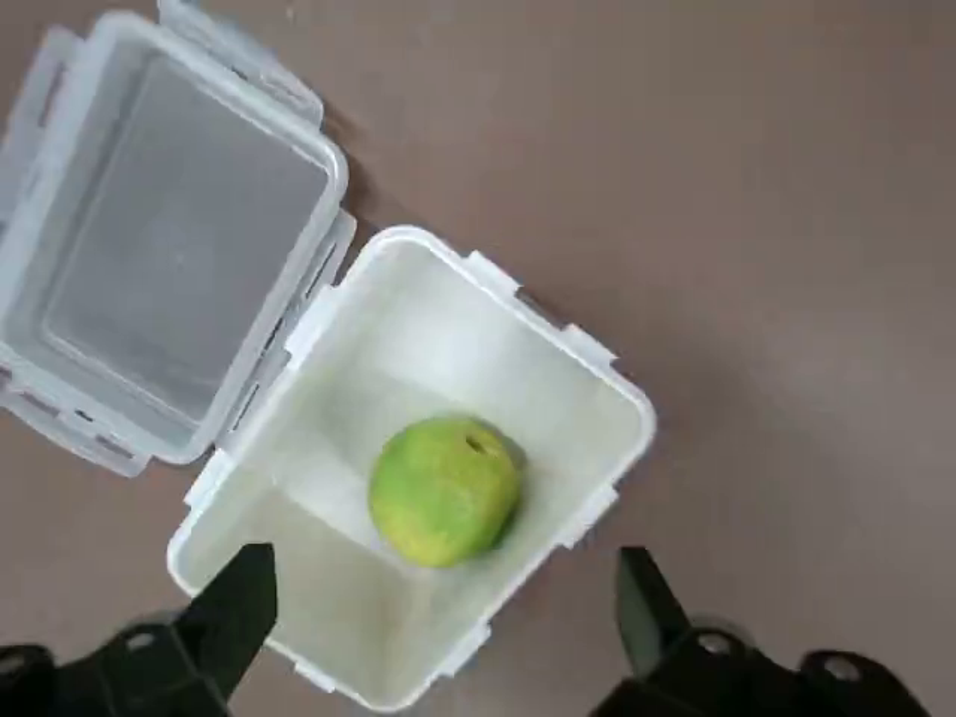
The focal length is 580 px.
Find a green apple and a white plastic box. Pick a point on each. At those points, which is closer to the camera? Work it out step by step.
Green apple: pixel (445, 478), depth ≈ 28.6 cm
White plastic box: pixel (174, 320), depth ≈ 36.2 cm
Compare the depths: 28.6 < 36.2
Answer: green apple
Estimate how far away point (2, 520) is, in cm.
40.5
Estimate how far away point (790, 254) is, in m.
0.33
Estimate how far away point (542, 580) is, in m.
0.39
